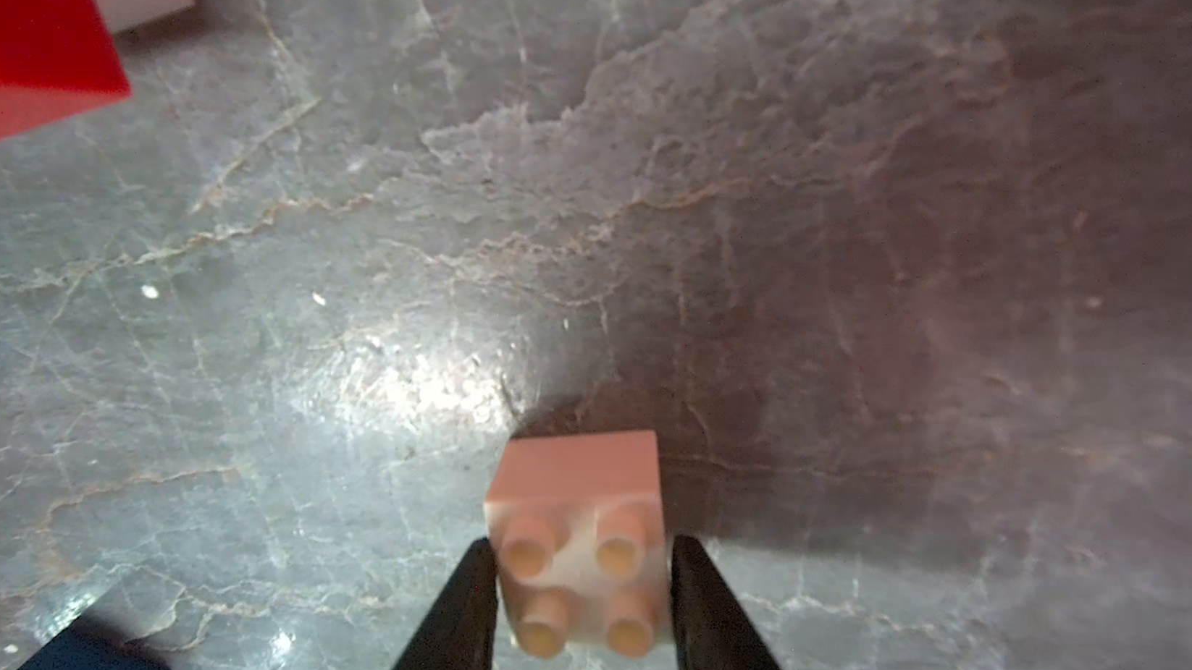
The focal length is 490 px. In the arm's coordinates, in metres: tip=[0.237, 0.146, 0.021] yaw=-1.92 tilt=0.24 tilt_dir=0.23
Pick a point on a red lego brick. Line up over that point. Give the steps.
Red lego brick: at (3, 56)
Going straight down, the gripper lands at: (580, 573)
Gap right in the picture ≈ -0.068 m
Gap up in the picture ≈ 0.084 m
Picture right, in the arm's axes = (cos(yaw), sin(yaw)) = (cos(-1.92), sin(-1.92)) = (-0.342, -0.940)
Picture up, in the arm's axes = (-sin(yaw), cos(yaw)) = (0.940, -0.342)
Move = gap right * picture right + gap up * picture up = -0.068 * (-0.342, -0.940) + 0.084 * (0.940, -0.342) = (0.102, 0.035) m
Target = tip + move = (0.237, 0.146) + (0.102, 0.035) = (0.339, 0.181) m
Length of the move = sqrt(0.102^2 + 0.035^2) = 0.108 m
Lined up already (within 0.02 m)? 0.108 >= 0.02, so no
